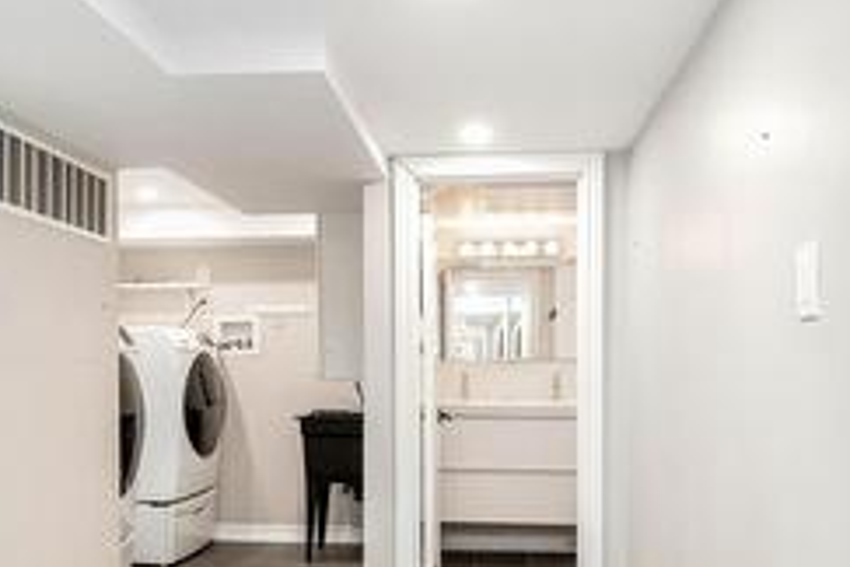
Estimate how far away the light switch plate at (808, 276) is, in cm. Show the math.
Opposite edges: (806, 241), (809, 321)
Real size ≈ 13.9 cm
Size in pixels = sqrt((809 - 806)^2 + (321 - 241)^2) = 80 px
Focal length ≈ 800 px
Distance from the camera = focal length * real size / size in pixels = 800 * 13.9 / 80 = 139.0 cm
